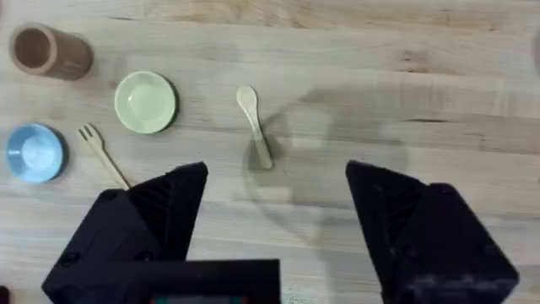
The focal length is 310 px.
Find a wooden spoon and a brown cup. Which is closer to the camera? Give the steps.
Wooden spoon: pixel (246, 95), depth ≈ 39.3 cm
Brown cup: pixel (51, 54), depth ≈ 34.6 cm
Comparison: 34.6 < 39.3
Answer: brown cup
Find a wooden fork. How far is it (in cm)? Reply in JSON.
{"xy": [89, 134], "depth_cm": 41.0}
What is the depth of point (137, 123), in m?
0.40
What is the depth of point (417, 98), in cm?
38.6
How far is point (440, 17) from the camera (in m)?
0.38
